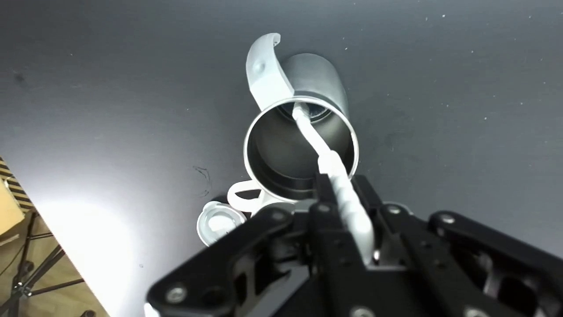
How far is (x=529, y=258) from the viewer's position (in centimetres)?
9.9

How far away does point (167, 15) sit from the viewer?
428 mm

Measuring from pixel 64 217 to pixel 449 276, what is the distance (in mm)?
665

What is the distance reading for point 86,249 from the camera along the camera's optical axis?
606mm

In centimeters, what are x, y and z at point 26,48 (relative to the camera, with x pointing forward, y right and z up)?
(46.1, -36.7, 16.0)

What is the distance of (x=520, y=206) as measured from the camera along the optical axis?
50.0cm

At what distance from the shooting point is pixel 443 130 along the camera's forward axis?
46.0 centimetres

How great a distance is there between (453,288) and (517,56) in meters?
0.454

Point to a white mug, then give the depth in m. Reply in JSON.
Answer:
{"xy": [240, 203], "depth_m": 0.415}

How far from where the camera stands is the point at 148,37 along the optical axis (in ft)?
1.448

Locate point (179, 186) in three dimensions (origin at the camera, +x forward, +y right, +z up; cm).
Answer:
(53.4, -17.1, -4.4)

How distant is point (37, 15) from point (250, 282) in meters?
0.526

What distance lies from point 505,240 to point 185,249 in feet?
1.830

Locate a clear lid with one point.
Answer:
(220, 224)

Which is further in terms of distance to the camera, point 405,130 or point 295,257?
point 405,130

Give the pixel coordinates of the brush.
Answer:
(313, 137)

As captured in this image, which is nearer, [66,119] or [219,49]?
[219,49]

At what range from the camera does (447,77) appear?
430 millimetres

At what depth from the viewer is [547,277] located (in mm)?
92

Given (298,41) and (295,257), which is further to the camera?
(298,41)
